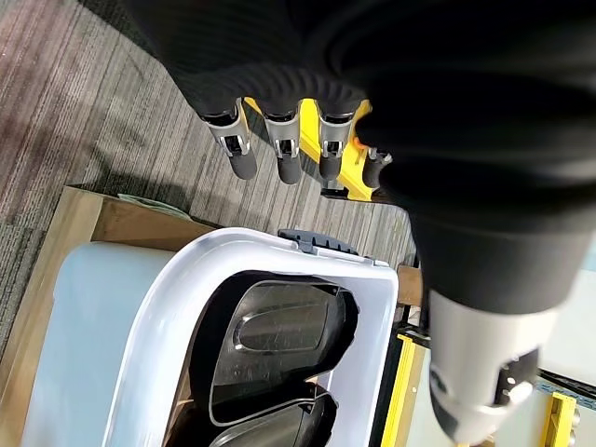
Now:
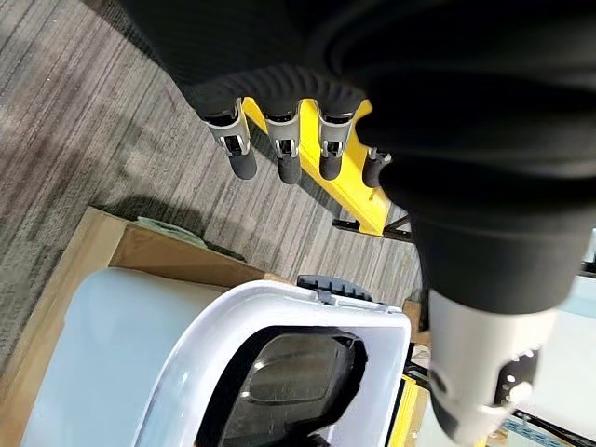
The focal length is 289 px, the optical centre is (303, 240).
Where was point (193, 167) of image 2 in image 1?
[169, 139]
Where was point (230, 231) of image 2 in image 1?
[216, 205]
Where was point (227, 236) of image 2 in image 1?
[214, 210]
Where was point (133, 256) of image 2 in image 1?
[115, 230]
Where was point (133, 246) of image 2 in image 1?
[114, 219]
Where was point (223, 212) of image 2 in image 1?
[207, 186]
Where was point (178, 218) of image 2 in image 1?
[160, 194]
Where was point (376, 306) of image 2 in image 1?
[362, 260]
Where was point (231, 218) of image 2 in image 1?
[216, 192]
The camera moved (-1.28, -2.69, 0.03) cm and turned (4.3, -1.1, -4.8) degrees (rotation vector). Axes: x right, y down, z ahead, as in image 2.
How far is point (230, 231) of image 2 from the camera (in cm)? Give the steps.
In image 1: (216, 205)
Lens distortion: small
Corrected for the turn = (216, 205) rotated by (-4.3, 1.1, 4.8) degrees = (225, 220)
Shift in y = 220 - 231 = -11 px
Pixels from centre = 220 - 240 = -20 px
Depth = (focal length * move down - pixels from centre * move ahead) / shift = (289 * (-2.69) - (-20) * 0.03) / (-11) = (-777.41 - (-0.6)) / (-11) = -776.81 / (-11) = 70.6 cm
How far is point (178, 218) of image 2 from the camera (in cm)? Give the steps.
In image 1: (160, 194)
Lens distortion: small
Corrected for the turn = (160, 194) rotated by (-4.3, 1.1, 4.8) degrees = (172, 205)
Shift in y = 205 - 218 = -13 px
Pixels from centre = 205 - 240 = -35 px
Depth = (focal length * move down - pixels from centre * move ahead) / shift = (289 * (-2.69) - (-35) * 0.03) / (-13) = (-777.41 - (-1.05)) / (-13) = -776.36 / (-13) = 59.7 cm
